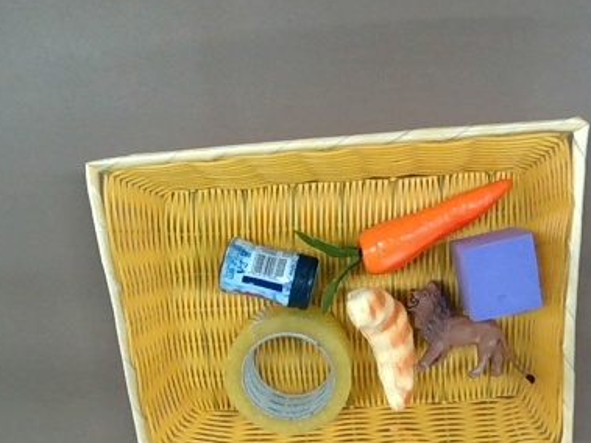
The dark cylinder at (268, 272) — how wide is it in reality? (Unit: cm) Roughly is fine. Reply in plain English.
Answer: 4 centimeters
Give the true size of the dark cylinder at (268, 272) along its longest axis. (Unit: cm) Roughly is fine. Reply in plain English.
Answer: 8 centimeters or so.
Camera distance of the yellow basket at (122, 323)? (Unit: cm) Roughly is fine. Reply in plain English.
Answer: Looks like 50 centimeters.
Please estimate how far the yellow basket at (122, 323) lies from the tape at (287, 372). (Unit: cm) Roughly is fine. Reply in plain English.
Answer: Close to 16 centimeters.
